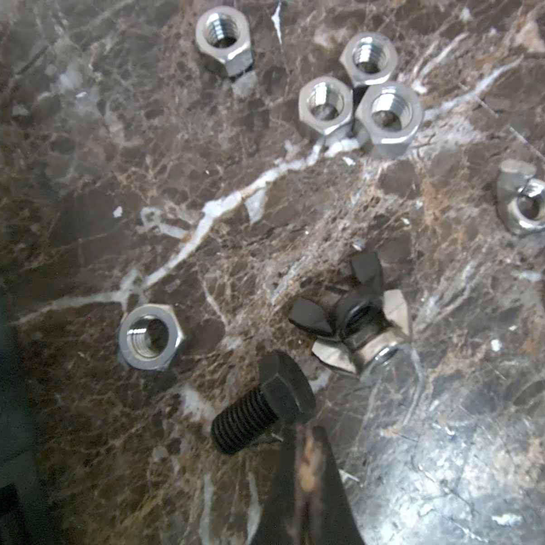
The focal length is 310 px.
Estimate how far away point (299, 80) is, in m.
0.130
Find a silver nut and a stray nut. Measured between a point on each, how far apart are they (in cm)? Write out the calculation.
Silver nut: at (222, 25), depth ≈ 12.6 cm
Stray nut: at (324, 95), depth ≈ 12.3 cm
Difference in the image plane ≈ 5.1 cm
Depth difference = 12.6 − 12.3 = 0.3 cm
Total distance = √(difference in the image plane² + depth difference²) = √(5.1² + 0.3²) = 5.1 cm
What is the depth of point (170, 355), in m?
0.105
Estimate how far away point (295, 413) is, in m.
0.096
